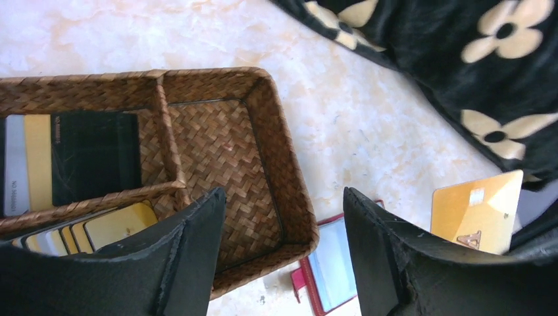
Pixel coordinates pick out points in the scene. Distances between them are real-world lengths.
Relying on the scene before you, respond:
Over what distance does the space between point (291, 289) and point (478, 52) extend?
429 millimetres

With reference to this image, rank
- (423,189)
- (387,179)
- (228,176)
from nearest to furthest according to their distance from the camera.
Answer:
(228,176)
(387,179)
(423,189)

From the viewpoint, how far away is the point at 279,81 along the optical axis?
1.279ft

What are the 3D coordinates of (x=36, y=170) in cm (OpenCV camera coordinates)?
(-21.0, 1.0, 23.9)

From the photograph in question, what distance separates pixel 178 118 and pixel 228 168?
0.257ft

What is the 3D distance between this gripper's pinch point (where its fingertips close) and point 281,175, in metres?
0.159

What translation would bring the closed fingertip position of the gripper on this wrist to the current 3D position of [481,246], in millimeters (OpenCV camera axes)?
(118, 33, 18)

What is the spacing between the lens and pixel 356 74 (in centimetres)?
46.4

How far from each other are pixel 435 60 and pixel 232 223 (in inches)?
15.72

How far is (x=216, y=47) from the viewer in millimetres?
357

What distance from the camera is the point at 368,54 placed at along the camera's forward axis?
1.565ft

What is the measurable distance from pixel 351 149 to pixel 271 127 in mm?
163

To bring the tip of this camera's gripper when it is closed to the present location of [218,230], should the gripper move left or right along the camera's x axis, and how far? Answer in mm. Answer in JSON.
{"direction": "left", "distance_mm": 31}

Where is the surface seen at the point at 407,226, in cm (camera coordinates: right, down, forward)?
(4.2, 2.3, 9.5)

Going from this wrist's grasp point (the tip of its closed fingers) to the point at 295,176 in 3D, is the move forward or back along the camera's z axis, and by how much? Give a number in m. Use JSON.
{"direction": "forward", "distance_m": 0.133}

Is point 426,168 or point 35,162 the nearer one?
point 35,162

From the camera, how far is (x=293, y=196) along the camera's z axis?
0.297m

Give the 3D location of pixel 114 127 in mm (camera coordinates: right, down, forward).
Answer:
(-166, -30, 277)

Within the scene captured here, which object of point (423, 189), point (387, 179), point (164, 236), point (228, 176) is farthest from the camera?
point (423, 189)

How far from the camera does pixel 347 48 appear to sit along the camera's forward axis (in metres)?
0.467

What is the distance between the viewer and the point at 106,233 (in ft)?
0.808

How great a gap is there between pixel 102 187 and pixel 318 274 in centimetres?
25.0

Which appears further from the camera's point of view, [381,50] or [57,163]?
[381,50]

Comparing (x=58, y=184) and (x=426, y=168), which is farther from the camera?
(x=426, y=168)

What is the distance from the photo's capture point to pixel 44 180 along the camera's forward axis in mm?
240

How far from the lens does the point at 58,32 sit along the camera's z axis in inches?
10.98

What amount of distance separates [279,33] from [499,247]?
0.361 m
